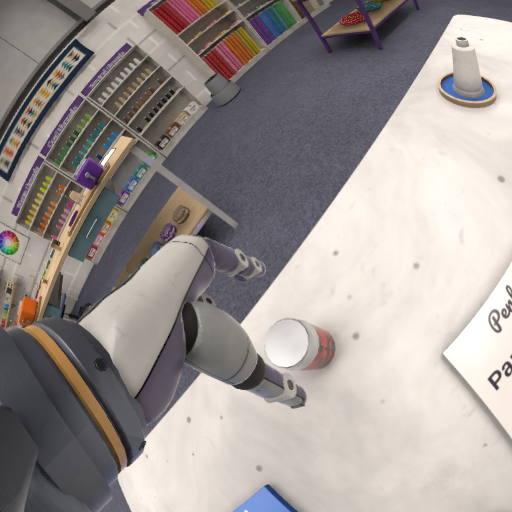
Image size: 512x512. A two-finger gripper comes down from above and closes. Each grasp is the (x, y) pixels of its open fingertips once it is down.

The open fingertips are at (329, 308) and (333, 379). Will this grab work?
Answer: No

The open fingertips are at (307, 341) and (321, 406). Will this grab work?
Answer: No

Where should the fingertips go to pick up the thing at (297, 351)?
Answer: [[291, 379], [307, 313]]

